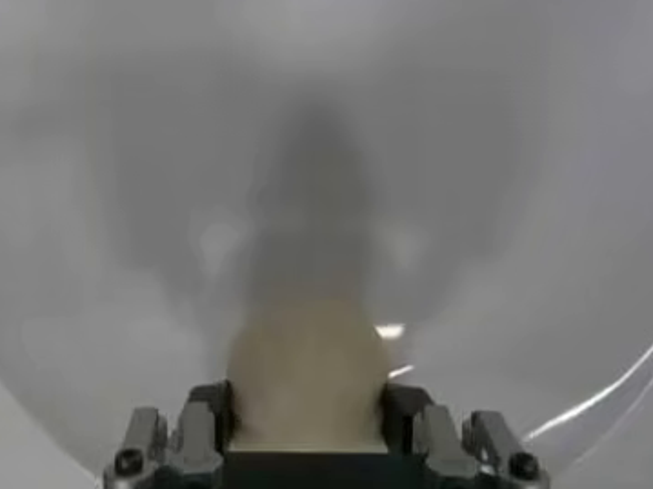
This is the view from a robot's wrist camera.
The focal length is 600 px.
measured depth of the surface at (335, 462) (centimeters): 16
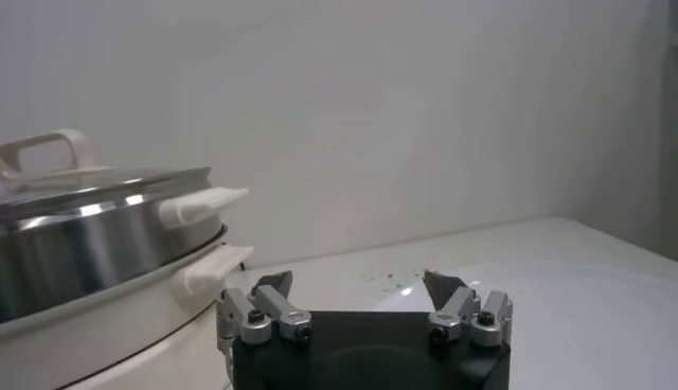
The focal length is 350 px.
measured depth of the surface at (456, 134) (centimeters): 64
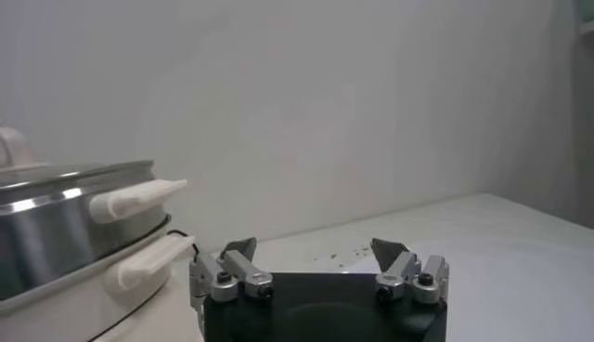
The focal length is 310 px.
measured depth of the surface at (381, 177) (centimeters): 63
